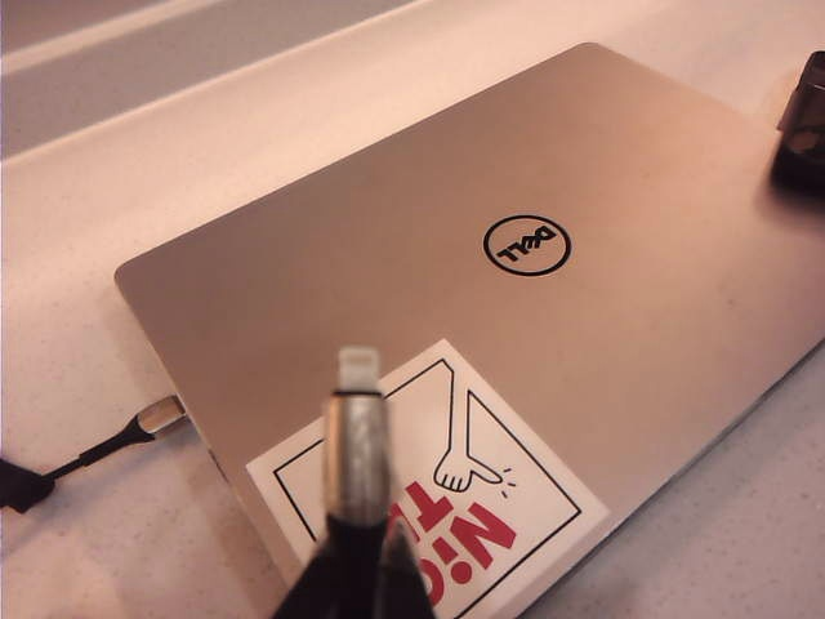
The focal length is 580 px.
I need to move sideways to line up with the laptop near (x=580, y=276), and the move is 3 inches to the right.
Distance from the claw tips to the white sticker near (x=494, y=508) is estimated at 4 inches.
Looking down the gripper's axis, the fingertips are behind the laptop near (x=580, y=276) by 7 inches.
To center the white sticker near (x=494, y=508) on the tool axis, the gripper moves 1 inch to the right and 3 inches down.
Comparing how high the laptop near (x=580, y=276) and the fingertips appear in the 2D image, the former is higher.
